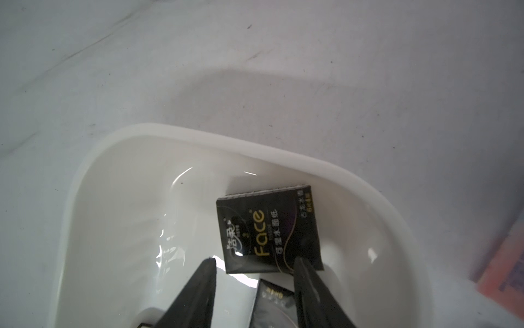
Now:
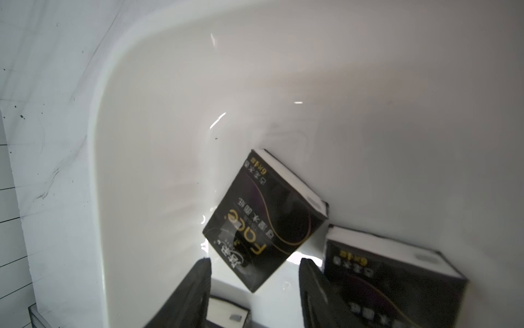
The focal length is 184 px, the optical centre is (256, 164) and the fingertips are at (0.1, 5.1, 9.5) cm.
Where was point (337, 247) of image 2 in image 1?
[266, 285]
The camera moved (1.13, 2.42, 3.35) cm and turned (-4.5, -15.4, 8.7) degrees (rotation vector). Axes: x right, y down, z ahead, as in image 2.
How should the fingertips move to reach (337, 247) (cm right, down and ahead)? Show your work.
Same point in image 1: (266, 285)
Lens distortion: small, but non-square pixels can throw off triangulation
Depth by eye ≈ 8.2 cm
Right of the camera ≈ 3.6 cm
Down from the camera ≈ 3.4 cm
Offset = (right, down, depth) − fingertips = (3.6, 3.4, 8.2) − (0.1, 5.1, 9.5) = (3.5, -1.7, -1.3) cm
Between the fingers? no
